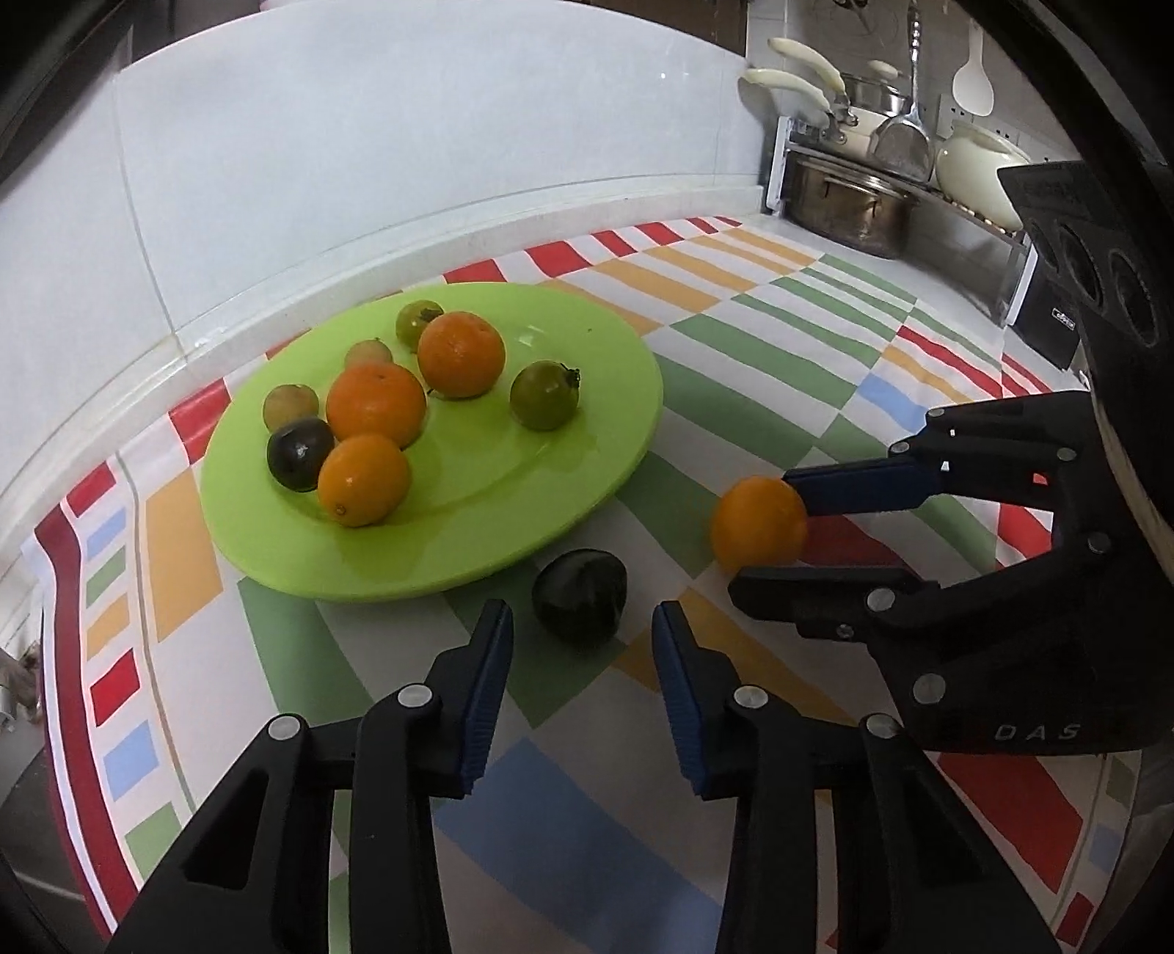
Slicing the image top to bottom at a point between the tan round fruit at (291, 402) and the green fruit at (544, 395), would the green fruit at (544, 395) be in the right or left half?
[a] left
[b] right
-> b
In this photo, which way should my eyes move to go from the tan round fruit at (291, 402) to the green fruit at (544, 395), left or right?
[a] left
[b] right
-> b
